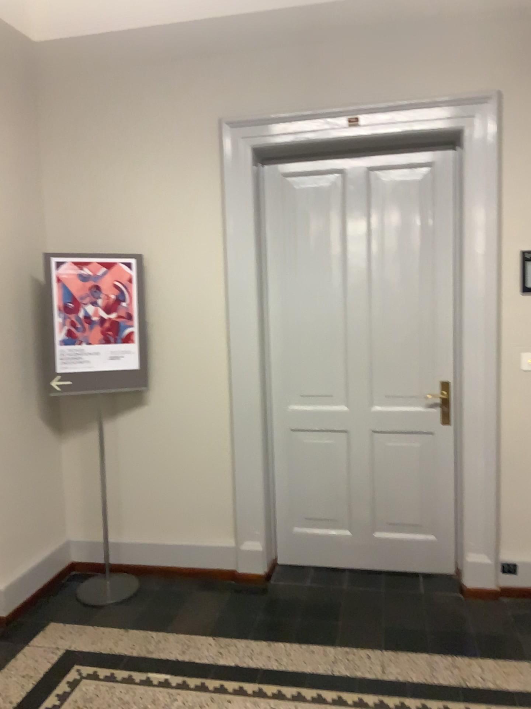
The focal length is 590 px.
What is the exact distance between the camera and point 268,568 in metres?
3.33

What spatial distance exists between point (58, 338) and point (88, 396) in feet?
1.51

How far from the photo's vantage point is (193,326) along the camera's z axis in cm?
325

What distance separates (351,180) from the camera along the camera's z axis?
318 centimetres

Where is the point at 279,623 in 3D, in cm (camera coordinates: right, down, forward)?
(7, 131, 281)

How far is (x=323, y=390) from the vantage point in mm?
3314

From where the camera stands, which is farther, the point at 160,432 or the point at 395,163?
the point at 160,432

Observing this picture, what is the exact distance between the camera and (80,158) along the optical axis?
10.8 feet

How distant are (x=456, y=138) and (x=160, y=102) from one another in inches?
61.2

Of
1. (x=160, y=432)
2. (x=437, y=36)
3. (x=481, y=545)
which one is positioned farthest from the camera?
(x=160, y=432)

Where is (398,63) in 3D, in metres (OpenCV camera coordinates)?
(0.66, -1.39, 2.91)

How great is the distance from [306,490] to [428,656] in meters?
1.10

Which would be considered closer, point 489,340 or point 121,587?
point 489,340

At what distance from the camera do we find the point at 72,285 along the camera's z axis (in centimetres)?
306

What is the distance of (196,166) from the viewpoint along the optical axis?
10.4ft

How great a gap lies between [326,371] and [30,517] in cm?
178

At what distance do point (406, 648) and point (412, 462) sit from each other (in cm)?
97

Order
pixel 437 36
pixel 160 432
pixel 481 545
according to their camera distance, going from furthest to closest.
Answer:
pixel 160 432 → pixel 481 545 → pixel 437 36

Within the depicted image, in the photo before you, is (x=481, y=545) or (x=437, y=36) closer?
(x=437, y=36)

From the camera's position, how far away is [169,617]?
2895 millimetres

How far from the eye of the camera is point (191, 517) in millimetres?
3352

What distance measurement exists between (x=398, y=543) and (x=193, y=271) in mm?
1888

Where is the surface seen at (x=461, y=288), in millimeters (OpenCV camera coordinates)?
(1024, -304, 3061)
